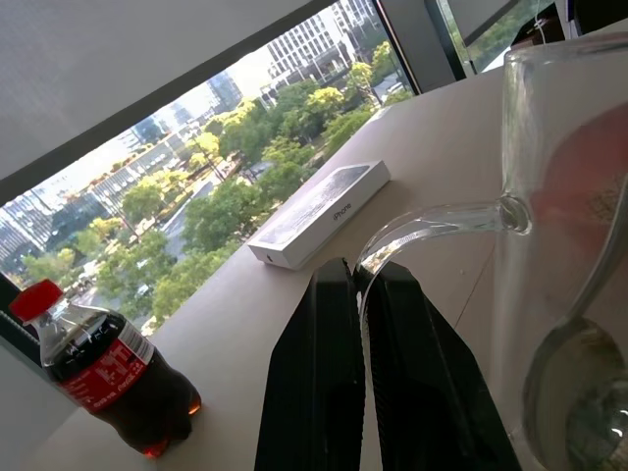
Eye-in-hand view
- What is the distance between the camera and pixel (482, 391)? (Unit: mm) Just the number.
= 61
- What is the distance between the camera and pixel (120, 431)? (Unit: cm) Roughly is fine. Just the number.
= 29
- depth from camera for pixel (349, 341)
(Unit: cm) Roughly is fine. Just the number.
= 7
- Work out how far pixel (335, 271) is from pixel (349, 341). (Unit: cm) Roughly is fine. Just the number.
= 2
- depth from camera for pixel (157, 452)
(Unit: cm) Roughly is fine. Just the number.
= 30
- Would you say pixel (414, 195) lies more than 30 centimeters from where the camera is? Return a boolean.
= True
